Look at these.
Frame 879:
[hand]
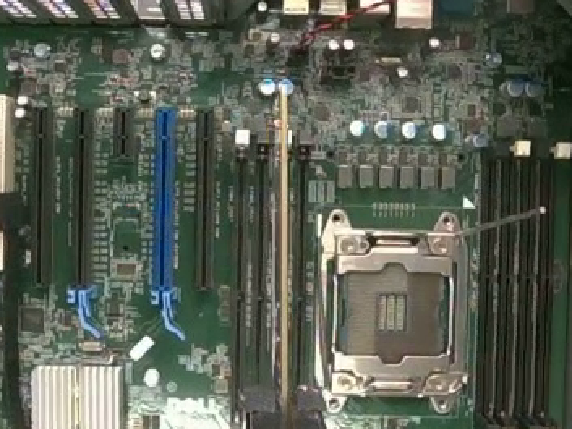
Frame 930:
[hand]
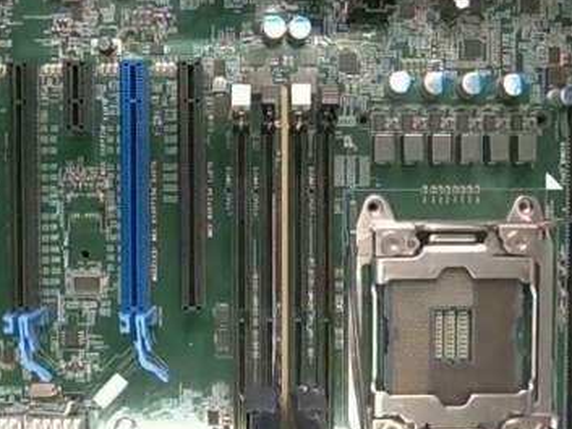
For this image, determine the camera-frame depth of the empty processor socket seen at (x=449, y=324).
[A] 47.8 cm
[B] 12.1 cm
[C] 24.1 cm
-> [C] 24.1 cm
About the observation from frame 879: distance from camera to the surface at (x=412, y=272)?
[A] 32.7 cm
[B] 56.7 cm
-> [A] 32.7 cm
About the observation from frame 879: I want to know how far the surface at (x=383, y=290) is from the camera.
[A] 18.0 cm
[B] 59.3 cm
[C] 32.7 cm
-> [C] 32.7 cm
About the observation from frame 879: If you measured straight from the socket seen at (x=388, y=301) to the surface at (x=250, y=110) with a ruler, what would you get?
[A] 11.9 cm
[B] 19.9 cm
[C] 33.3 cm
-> [A] 11.9 cm
